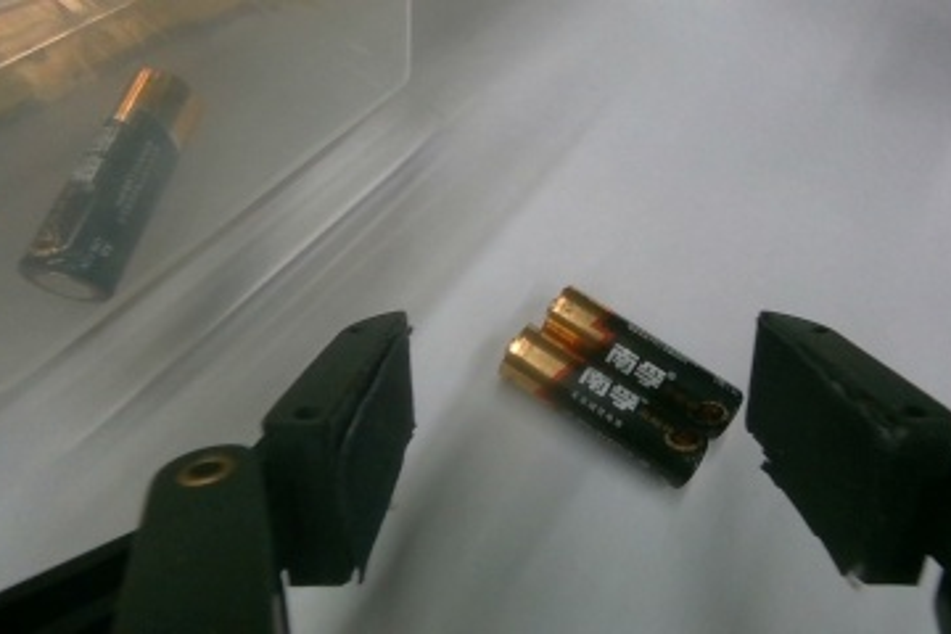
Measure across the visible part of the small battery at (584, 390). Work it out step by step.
Real size ≈ 5.1 cm
Endpoints: (510, 343), (699, 464)
Size in the image = sqrt((699 - 510)^2 + (464 - 343)^2) = 224 px
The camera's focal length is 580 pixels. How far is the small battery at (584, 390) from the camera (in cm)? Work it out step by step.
Distance = focal length * real size / size in the image = 580 * 5.1 / 224 = 13.2 cm
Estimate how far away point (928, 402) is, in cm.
7.1
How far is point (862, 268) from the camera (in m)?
0.18
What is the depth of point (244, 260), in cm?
14.5
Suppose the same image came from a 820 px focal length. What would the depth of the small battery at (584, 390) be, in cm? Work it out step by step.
Distance = focal length * real size / size in the image = 820 * 5.1 / 224 = 18.7 cm
